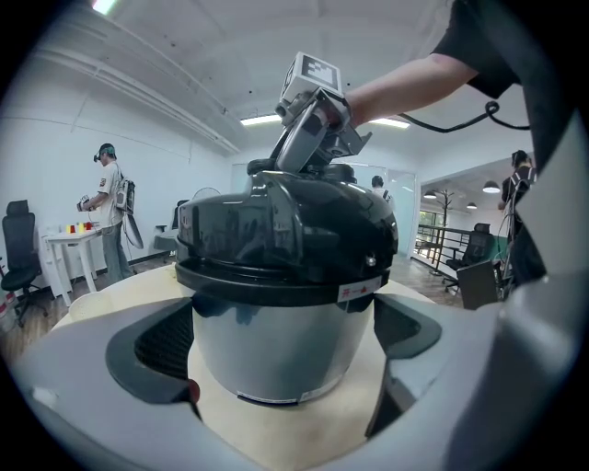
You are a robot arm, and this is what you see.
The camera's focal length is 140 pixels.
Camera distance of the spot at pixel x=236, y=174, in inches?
153.3in, roughly.

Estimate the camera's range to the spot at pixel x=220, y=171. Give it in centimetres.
369.7cm or so.

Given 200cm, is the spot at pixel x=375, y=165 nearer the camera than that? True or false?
false

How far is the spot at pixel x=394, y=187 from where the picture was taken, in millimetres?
Depth: 3171mm.

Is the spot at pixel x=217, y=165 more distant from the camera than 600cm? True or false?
false

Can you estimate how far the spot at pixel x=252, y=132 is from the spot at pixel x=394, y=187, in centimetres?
Approximately 438.5cm.

